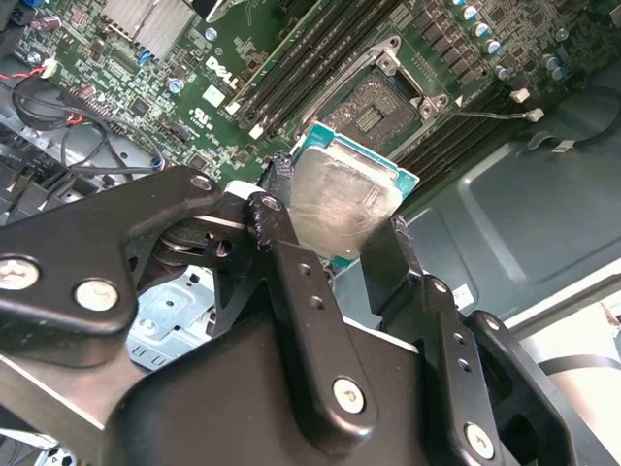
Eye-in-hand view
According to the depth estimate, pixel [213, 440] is 2.1 inches from the camera.
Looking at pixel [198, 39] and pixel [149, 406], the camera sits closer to pixel [149, 406].
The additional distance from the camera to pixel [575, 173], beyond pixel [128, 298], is 7.0 inches.
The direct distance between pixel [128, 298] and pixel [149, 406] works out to 0.7 inches.
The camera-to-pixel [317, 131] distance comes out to 5.3 inches.
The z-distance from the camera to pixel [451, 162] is 12.2 inches.
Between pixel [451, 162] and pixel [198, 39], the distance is 8.3 inches.
